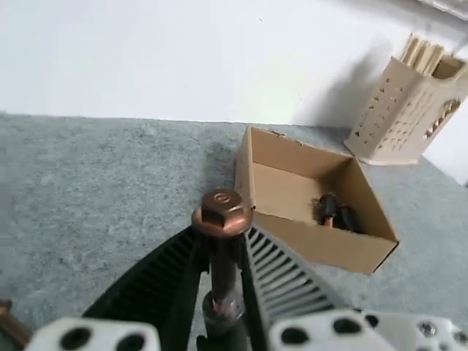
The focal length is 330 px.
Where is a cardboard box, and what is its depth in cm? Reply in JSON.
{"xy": [283, 173], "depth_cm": 44.0}
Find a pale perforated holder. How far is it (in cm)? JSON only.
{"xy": [410, 105], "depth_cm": 48.2}
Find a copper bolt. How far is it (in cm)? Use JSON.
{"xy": [12, 327], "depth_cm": 20.1}
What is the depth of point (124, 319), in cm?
8.2
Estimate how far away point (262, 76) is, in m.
0.48
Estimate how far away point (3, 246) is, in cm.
24.9
